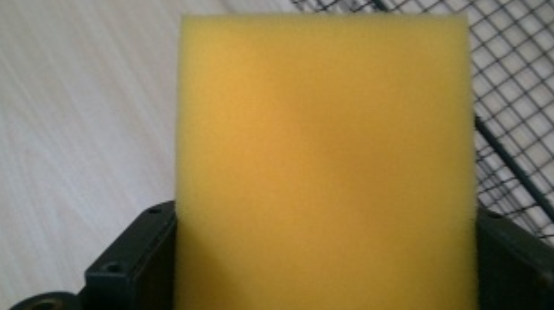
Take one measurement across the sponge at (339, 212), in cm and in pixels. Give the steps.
Actual size ≈ 6.5 cm
Edges: (178, 212), (474, 212)
Apparent size = 474 - 178 = 296 px
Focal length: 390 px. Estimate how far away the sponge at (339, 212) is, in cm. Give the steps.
Distance from the camera = focal length * actual size / apparent size = 390 * 6.5 / 296 = 8.6 cm
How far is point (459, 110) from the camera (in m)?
0.087
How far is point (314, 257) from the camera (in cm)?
8.4
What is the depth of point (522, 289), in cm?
7.0
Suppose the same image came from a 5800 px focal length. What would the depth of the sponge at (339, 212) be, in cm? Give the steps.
Distance from the camera = focal length * actual size / apparent size = 5800 * 6.5 / 296 = 127.4 cm
